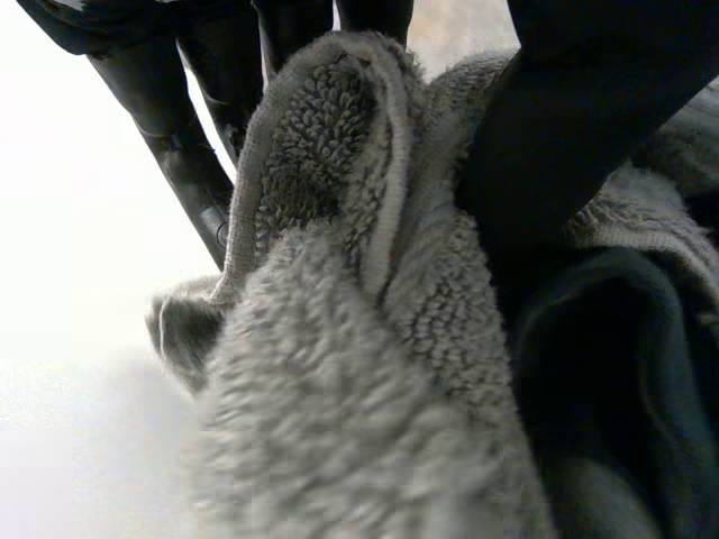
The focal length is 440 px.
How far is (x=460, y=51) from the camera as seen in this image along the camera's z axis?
0.440 metres

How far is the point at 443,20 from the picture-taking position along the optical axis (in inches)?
17.25
